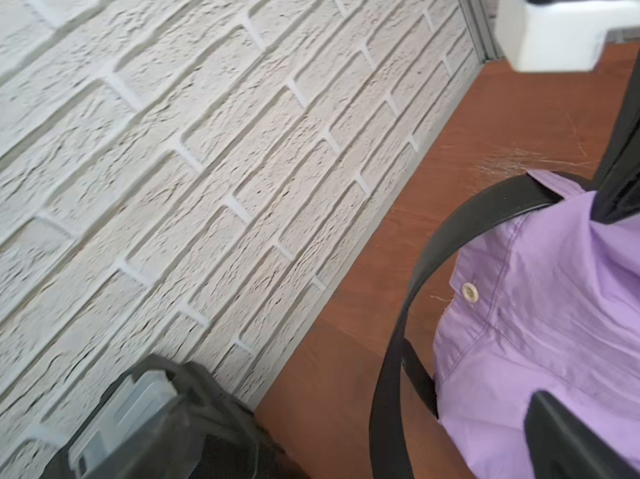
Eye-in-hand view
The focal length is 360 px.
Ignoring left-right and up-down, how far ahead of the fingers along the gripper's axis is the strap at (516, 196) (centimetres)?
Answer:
14.8 cm
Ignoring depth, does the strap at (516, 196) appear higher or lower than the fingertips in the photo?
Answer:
Higher
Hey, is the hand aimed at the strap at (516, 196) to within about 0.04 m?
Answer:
No
